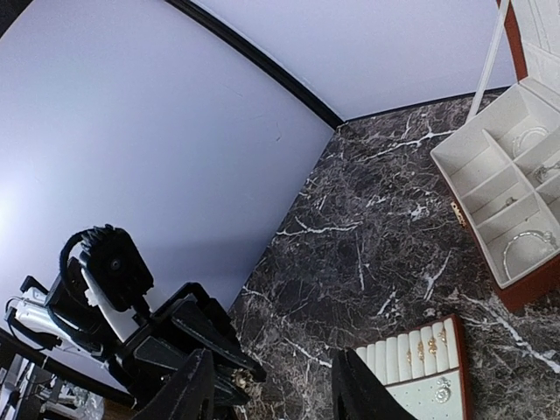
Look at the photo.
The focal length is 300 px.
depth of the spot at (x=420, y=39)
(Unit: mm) 417 millimeters
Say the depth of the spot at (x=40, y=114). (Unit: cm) 54.5 centimeters
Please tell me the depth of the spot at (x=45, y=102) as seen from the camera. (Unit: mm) 547 millimeters
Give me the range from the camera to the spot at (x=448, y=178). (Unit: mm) 323 millimeters
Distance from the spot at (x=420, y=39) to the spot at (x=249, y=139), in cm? 48.2 centimeters
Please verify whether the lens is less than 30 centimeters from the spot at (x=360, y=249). no
